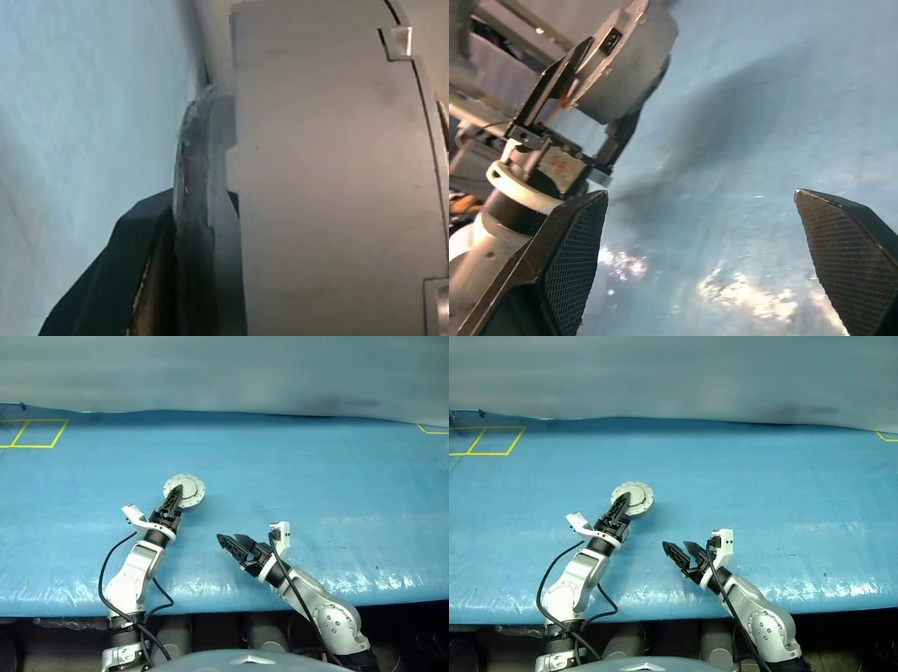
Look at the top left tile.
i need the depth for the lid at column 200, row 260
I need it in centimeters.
about 8.1 centimeters
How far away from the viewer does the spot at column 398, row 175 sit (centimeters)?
about 7.2 centimeters
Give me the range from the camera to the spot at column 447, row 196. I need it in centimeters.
about 7.1 centimeters
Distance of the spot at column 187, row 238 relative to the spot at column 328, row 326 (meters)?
about 0.024 meters
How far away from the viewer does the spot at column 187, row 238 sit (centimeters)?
about 8.2 centimeters
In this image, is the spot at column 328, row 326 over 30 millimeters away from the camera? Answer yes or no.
yes
